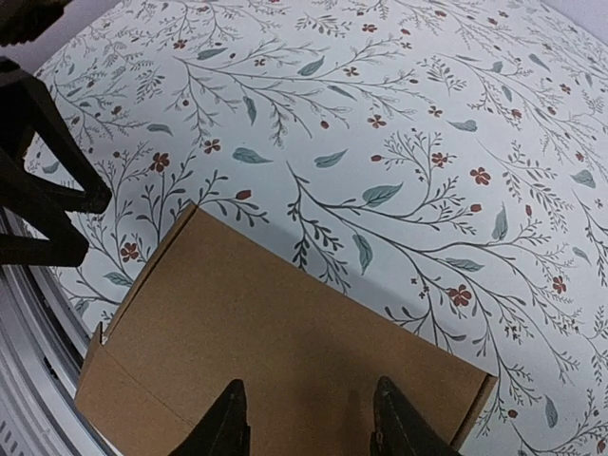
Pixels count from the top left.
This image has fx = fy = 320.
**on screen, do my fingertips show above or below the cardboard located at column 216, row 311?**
below

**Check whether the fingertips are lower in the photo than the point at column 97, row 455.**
no

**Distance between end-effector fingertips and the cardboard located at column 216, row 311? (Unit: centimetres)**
7.0 centimeters

